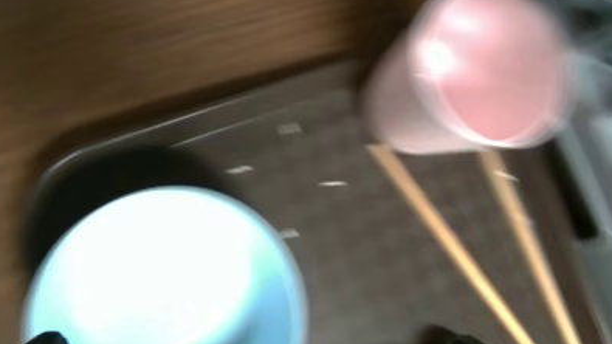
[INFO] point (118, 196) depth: 10 inches
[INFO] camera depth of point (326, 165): 12 inches
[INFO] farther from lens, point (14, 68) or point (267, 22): point (267, 22)
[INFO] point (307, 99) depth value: 12 inches
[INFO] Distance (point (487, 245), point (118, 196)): 9 inches
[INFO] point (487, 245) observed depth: 13 inches
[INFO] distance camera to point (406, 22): 13 inches
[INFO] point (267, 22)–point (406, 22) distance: 4 inches
